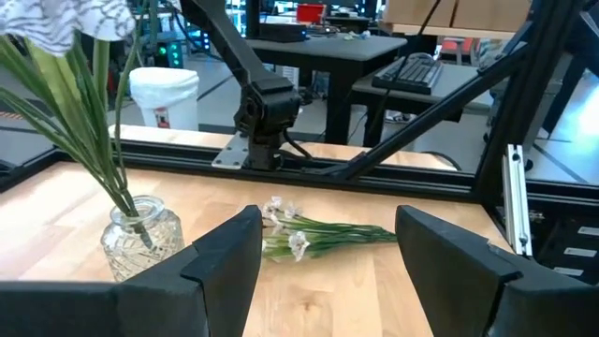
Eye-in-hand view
### Tell me which of the spot at column 549, row 117 and the spot at column 112, row 241 sits nearer to the lens.
spot at column 112, row 241

### The spot at column 266, row 152: more than 100 cm from the lens or not? Return a boolean.
False

### Which one's further back, the spot at column 65, row 173 or the spot at column 178, row 117?
spot at column 178, row 117

### The spot at column 582, row 199 — depth in cm? Number only.
47.5

### From this vantage point, how far off is the spot at column 79, row 173 in cm? Number only.
50.6

### Please determine how far apart the spot at column 65, row 173 and the spot at column 112, row 241 are. Measure in cm. Number only.
39.8

### Please determine how far apart the spot at column 178, row 117 and the spot at column 266, row 152 are. Measure in cm. Number only.
191.6

### Tell me how far it is between the spot at column 549, row 117 and the spot at column 79, row 173. Measure in cm. Number only.
354.5

